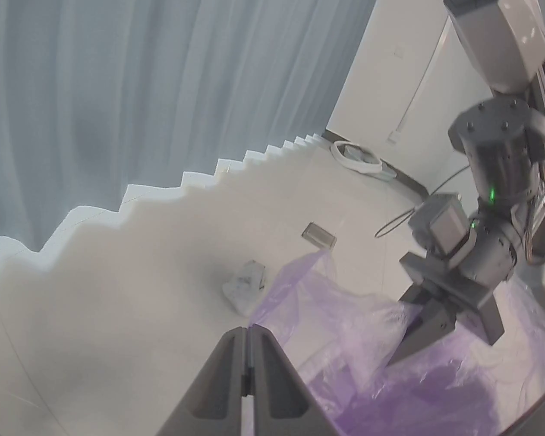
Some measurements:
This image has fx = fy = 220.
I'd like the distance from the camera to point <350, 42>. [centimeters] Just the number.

131.8

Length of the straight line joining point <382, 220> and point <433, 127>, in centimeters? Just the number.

120.6

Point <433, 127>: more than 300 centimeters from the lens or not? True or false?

False

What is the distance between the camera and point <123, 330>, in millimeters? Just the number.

338

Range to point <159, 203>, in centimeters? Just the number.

63.4

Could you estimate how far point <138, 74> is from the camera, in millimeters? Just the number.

423

